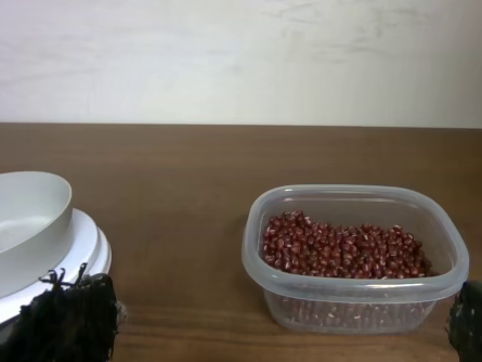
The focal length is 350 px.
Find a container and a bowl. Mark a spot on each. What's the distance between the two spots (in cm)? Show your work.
Container: at (334, 306), depth: about 24.0 cm
Bowl: at (9, 209), depth: about 31.0 cm
Difference across the image: about 28.6 cm
Depth difference = 31.0 - 24.0 = 7.0 cm
Straight-line distance = sqrt(difference across the image^2 + depth difference^2) = sqrt(28.6^2 + 7.0^2) = 29.4 cm
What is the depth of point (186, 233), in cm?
37.5
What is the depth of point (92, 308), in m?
0.082
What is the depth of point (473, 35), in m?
0.551
